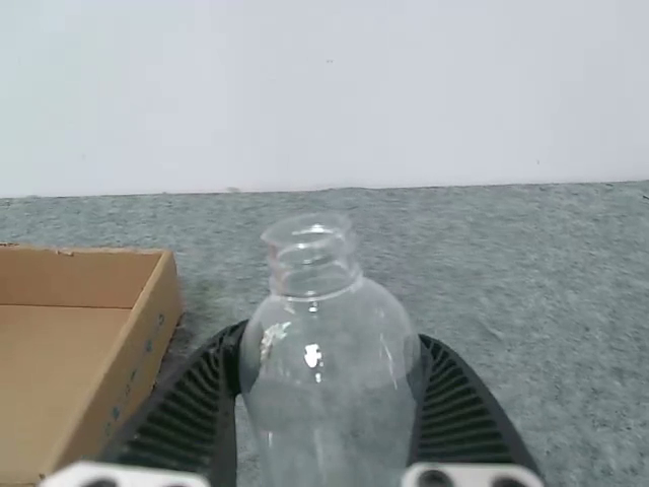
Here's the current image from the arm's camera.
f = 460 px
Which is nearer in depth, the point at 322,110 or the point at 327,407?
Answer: Closer: the point at 327,407
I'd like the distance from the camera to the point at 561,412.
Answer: 26.8 centimetres, roughly.
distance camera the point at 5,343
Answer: Maybe 29.9 centimetres.
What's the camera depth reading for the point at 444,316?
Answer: Maybe 33.3 centimetres.
